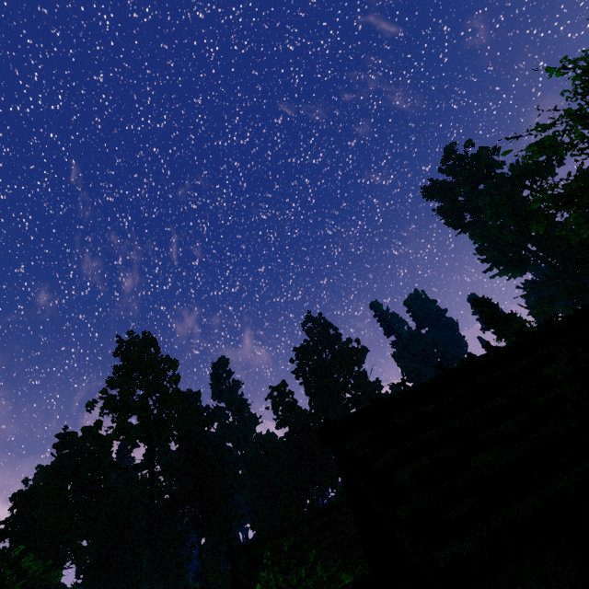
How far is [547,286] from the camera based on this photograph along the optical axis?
7200 centimetres

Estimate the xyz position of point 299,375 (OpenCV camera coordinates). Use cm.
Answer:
(121, 1939, 7012)

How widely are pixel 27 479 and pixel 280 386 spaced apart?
2210 inches

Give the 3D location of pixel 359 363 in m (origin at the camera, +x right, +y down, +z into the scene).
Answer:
(16.56, 17.50, 75.19)

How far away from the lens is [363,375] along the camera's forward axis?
79.8 meters

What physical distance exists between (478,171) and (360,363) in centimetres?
5420

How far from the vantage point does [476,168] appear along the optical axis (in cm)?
7244

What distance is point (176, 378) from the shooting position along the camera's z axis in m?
59.3

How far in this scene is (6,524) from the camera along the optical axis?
40688 mm

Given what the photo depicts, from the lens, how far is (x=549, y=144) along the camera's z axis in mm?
57250

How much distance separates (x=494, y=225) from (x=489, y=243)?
10575 millimetres

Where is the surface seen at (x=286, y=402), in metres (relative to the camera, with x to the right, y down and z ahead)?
(-1.82, 25.20, 68.62)

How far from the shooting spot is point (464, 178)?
71.6m

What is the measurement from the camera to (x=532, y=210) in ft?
217

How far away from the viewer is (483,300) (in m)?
45.5
